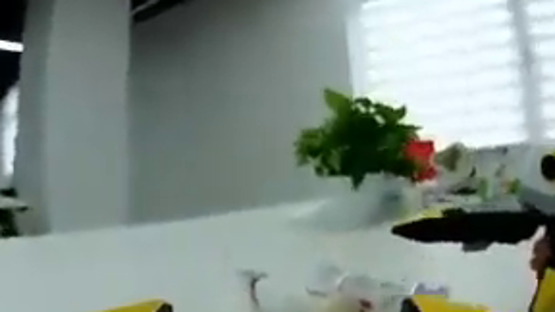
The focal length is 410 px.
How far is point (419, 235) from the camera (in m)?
0.327
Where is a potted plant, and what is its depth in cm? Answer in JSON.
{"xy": [361, 147], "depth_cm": 108.2}
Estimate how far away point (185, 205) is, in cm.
347.5
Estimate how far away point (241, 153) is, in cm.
318.2
